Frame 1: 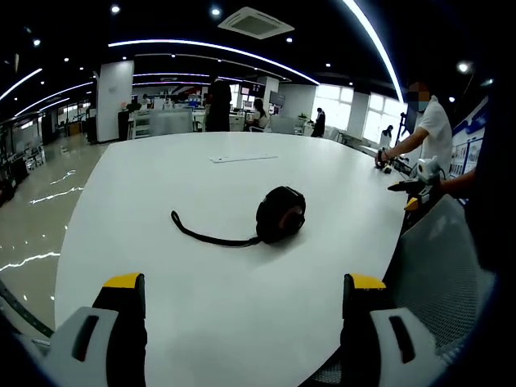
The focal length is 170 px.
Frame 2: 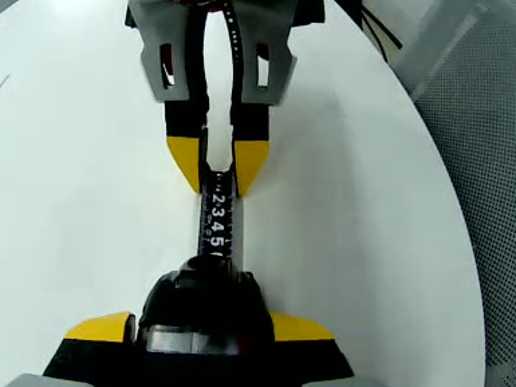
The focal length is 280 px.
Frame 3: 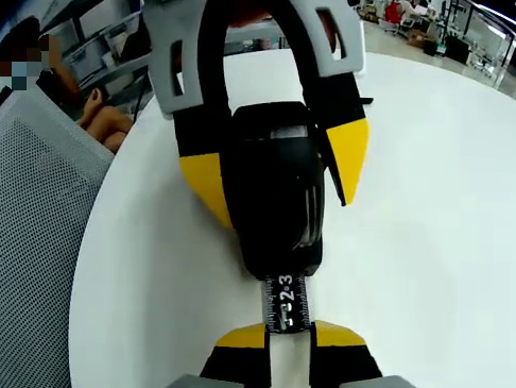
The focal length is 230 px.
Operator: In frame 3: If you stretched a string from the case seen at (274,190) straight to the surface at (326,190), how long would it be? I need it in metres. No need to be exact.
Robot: Somewhere around 0.09 m.
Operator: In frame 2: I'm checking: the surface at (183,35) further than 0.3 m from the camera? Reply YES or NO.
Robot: NO
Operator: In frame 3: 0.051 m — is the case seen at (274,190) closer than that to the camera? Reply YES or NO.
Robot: NO
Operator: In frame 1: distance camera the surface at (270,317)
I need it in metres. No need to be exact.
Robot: That's 0.17 m.
